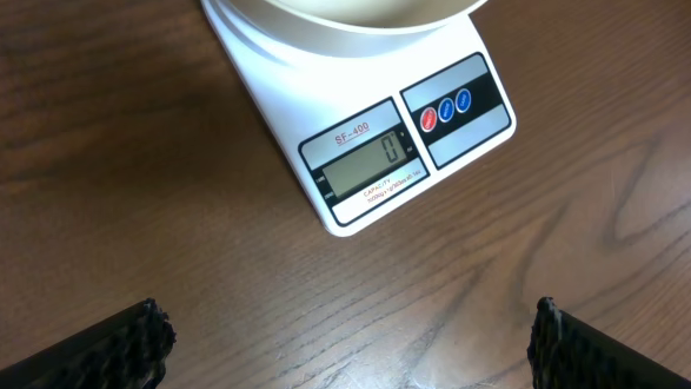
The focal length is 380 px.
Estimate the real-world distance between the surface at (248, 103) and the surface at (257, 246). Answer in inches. 3.4
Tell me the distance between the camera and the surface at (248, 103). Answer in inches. 9.2
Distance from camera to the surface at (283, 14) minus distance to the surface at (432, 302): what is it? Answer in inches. -4.0
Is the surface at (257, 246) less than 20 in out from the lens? yes
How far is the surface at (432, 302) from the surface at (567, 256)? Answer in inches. 4.4
